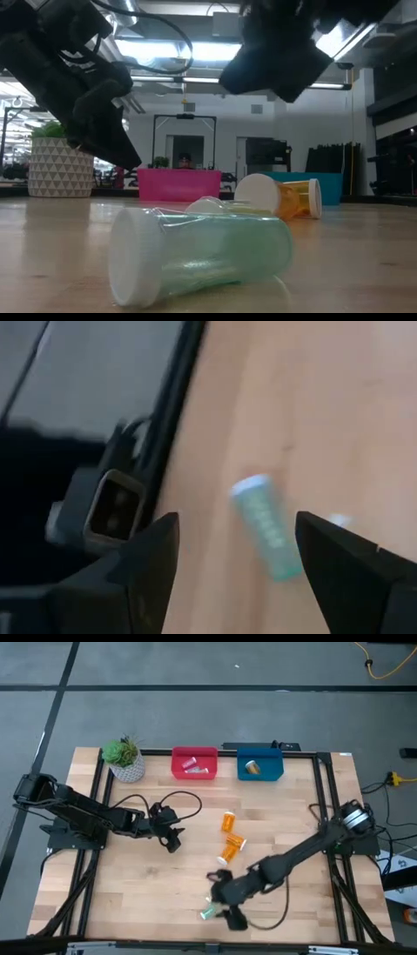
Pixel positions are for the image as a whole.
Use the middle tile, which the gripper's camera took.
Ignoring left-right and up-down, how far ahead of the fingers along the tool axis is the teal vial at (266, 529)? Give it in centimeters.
6.4 cm
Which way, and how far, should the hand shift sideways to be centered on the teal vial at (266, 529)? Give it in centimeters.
2.1 cm right
